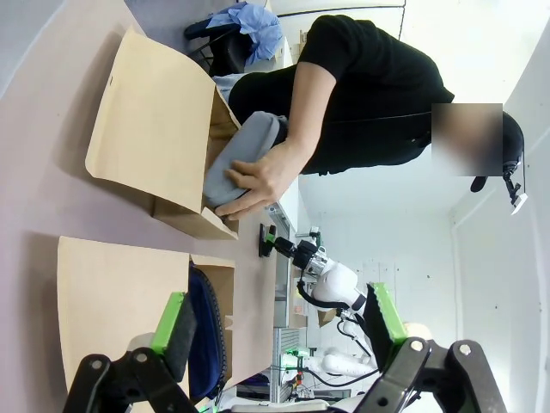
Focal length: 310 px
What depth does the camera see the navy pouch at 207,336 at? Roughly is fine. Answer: Depth: 43 centimetres.
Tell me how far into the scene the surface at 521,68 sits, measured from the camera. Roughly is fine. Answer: 193 centimetres.
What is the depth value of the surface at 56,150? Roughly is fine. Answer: 28 centimetres.
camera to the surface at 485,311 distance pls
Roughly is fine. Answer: About 249 centimetres.
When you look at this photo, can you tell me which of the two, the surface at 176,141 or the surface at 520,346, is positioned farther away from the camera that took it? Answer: The surface at 520,346, I'd say.
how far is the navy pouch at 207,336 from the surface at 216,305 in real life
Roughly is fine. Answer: 5 centimetres or so.
